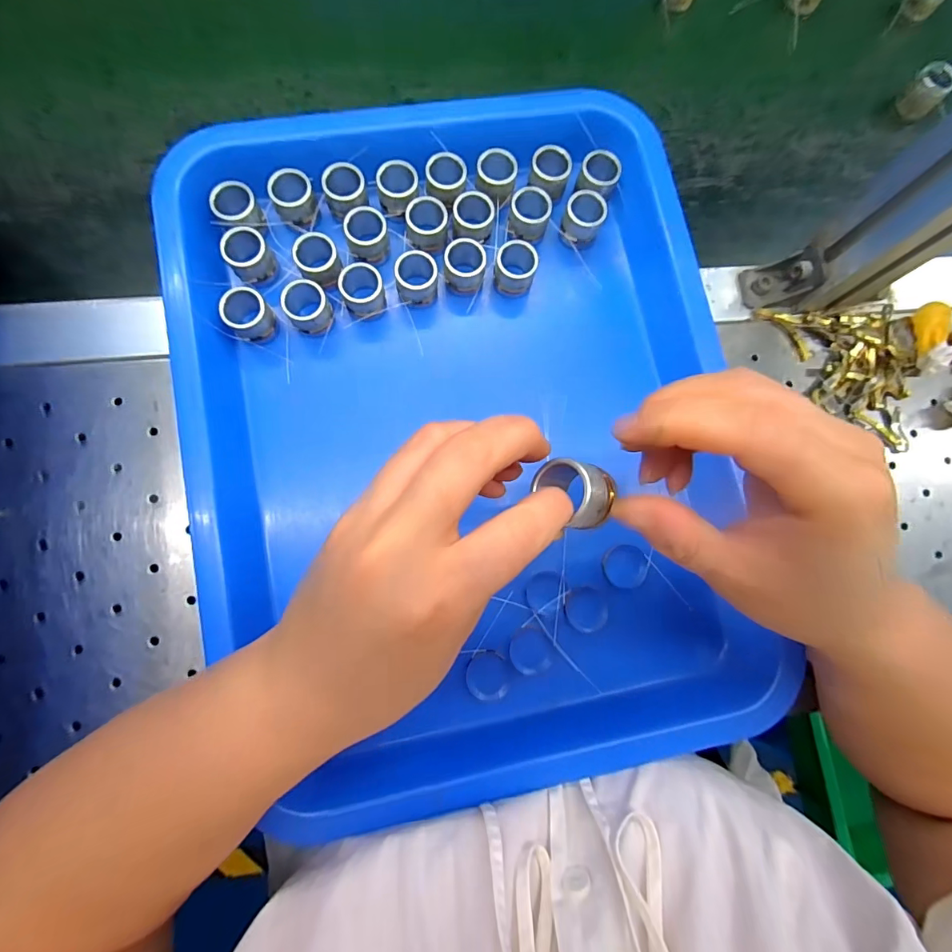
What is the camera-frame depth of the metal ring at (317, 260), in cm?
27.0
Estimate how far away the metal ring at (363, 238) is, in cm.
27.7
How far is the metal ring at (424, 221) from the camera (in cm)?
27.9
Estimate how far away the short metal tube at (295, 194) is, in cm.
27.5
